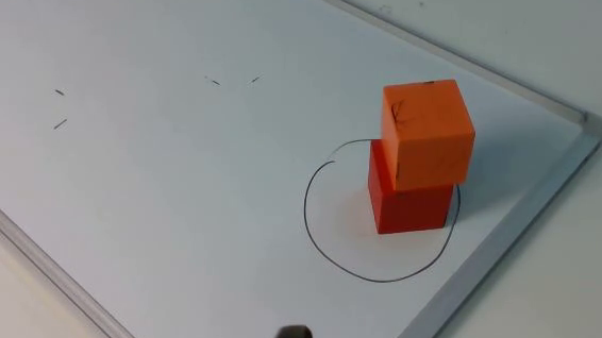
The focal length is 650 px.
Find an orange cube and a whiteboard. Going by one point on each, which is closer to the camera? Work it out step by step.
Orange cube: at (427, 125), depth ≈ 41.6 cm
Whiteboard: at (183, 83), depth ≈ 59.4 cm
Compare the depths: 41.6 < 59.4
Closer: orange cube
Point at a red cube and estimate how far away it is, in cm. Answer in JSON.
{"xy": [415, 209], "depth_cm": 46.6}
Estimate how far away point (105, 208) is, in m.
0.499
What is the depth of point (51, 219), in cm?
49.3
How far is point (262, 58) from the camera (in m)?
0.617
